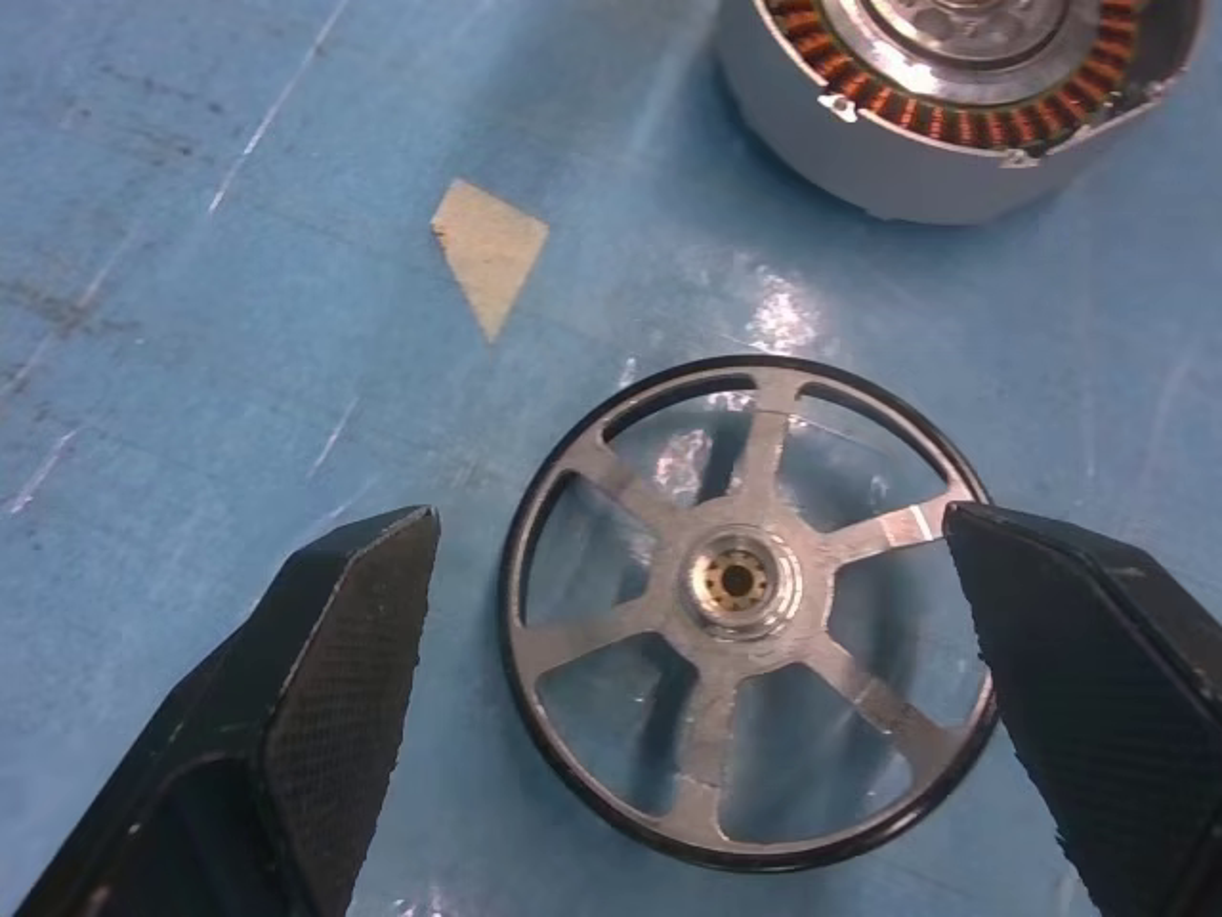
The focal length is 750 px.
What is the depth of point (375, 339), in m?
0.157
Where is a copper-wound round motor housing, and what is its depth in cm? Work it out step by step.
Location: (948, 113)
Opposite edges: (741, 112), (1148, 112)
Apparent span = 1148 - 741 = 407 px
Real span ≈ 7.7 cm
Distance from the camera = focal length × real span / apparent span = 750 × 7.7 / 407 = 14.2 cm
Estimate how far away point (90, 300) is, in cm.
15.6
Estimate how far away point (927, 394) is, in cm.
15.9
